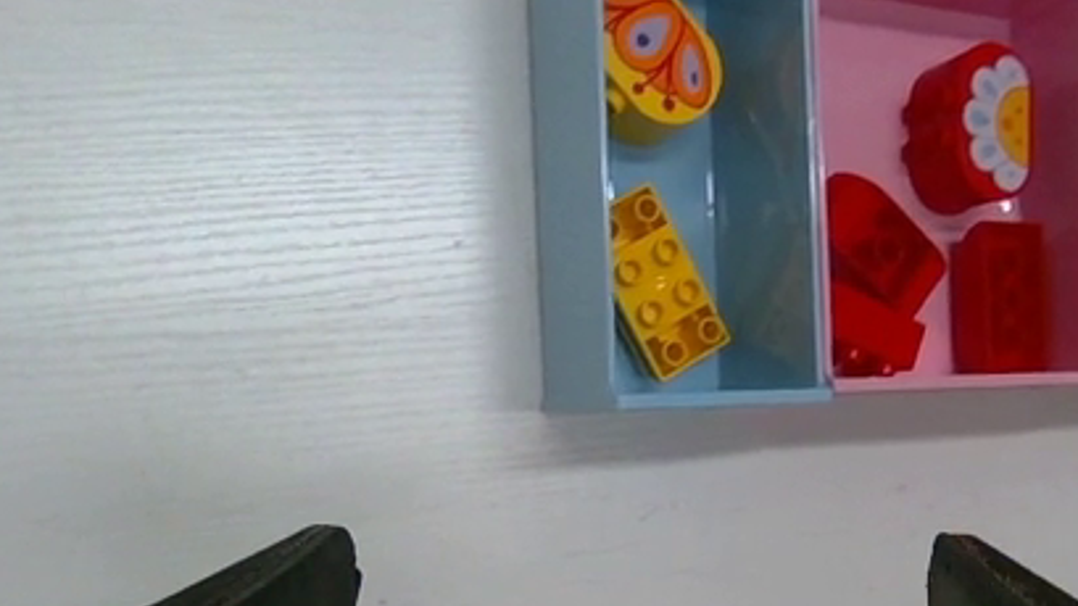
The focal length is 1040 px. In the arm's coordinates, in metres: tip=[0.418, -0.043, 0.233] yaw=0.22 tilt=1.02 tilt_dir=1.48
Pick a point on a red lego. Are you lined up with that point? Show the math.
Red lego: pixel (1000, 291)
Spot straight below the gripper: (378, 525)
Offset right in the picture ≈ 0.242 m
Offset up in the picture ≈ 0.094 m
Picture right, in the arm's axes = (cos(yaw), sin(yaw)) = (cos(0.22), sin(0.22)) = (0.976, 0.218)
Picture up, in the arm's axes = (-sin(yaw), cos(yaw)) = (-0.218, 0.976)
Move = offset right · picture right + offset up · picture up = 0.242 · (0.976, 0.218) + 0.094 · (-0.218, 0.976) = (0.216, 0.144) m
Goal = tip + move = (0.418, -0.043) + (0.216, 0.144) = (0.634, 0.101) m
Length of the move = √(0.216² + 0.144²) = 0.260 m
Lined up (within 0.02 m)? 0.260 ≥ 0.02, so no
